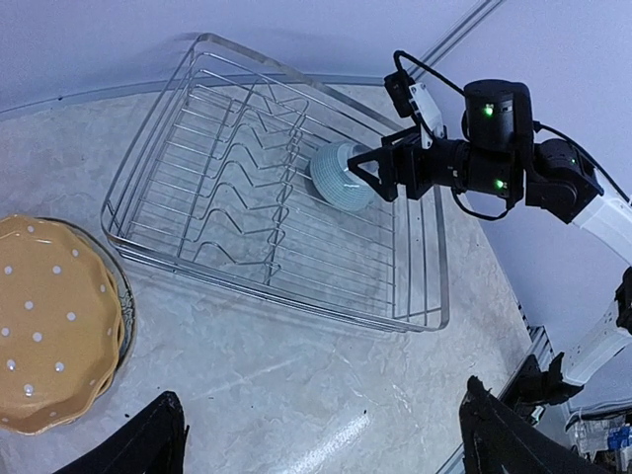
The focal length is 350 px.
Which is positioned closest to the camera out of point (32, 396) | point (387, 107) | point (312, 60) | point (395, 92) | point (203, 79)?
point (32, 396)

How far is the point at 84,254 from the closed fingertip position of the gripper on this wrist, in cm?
28.7

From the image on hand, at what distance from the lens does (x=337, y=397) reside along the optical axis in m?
0.412

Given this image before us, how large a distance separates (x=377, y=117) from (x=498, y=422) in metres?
0.490

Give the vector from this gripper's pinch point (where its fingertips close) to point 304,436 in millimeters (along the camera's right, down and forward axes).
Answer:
(-16, 187, 276)

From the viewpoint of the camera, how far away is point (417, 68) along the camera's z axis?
2.647 feet

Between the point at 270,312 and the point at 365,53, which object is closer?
the point at 270,312

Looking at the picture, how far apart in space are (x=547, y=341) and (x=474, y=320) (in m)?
0.341

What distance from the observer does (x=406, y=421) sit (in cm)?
44.8

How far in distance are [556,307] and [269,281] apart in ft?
2.341

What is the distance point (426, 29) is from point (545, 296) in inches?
27.19

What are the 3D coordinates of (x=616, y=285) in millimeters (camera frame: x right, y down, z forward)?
(669, 107, 572)

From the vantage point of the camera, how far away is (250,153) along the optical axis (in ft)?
1.595

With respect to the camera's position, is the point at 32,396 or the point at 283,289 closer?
the point at 32,396

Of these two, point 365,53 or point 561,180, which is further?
point 365,53

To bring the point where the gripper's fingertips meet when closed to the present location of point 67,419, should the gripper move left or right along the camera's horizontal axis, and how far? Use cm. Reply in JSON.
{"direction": "left", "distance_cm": 19.6}

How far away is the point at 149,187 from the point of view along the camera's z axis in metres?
0.394

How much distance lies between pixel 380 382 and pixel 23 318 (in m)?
0.434

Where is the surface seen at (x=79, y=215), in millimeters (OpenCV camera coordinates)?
(-270, -25, 334)

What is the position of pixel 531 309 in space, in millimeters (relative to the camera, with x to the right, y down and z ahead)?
(549, 183, 764)

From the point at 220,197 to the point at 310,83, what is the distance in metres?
0.211

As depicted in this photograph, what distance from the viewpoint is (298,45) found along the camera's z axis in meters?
0.556

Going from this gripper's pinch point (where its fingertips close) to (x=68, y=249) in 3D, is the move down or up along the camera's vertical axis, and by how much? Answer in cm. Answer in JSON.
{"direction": "up", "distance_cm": 4.0}

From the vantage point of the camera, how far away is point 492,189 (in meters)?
0.342

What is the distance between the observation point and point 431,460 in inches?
17.32

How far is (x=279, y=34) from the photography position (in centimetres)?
50.4

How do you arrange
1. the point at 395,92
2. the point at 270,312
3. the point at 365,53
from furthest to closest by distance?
the point at 365,53
the point at 270,312
the point at 395,92
